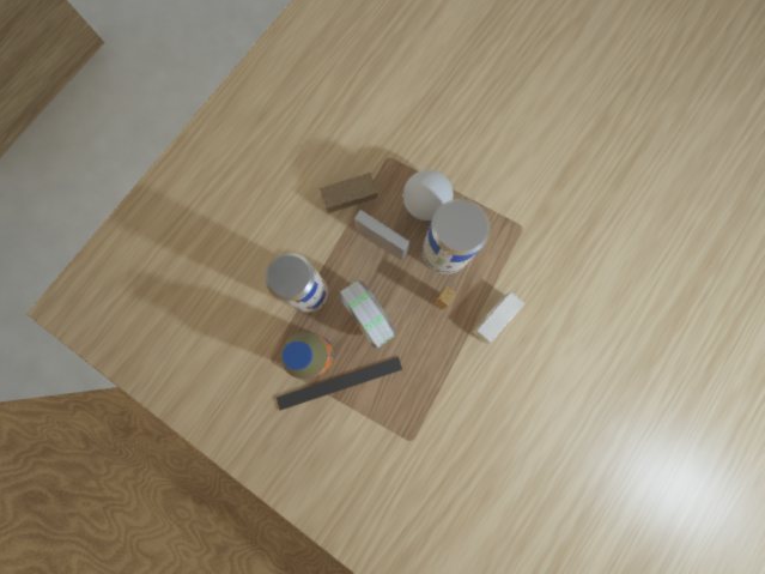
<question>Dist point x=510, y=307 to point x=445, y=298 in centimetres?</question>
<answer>~9.3 centimetres</answer>
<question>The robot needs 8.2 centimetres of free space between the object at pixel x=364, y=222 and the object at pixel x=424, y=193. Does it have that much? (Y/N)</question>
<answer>N</answer>
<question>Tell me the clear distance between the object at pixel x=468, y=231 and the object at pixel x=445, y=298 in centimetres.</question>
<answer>~2.5 centimetres</answer>
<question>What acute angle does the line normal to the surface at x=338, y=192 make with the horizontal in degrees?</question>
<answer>~90 deg</answer>
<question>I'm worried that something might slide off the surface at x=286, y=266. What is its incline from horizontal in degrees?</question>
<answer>~0 deg</answer>
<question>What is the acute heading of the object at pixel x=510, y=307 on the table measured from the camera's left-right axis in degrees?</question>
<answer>~47 deg</answer>
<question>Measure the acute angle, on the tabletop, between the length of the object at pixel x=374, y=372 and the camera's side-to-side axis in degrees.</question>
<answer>~18 deg</answer>
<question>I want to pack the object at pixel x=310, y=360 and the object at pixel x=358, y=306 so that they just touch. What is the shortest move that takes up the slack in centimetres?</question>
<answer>~4.4 centimetres</answer>
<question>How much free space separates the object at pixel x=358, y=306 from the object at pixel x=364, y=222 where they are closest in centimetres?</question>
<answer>~5.9 centimetres</answer>
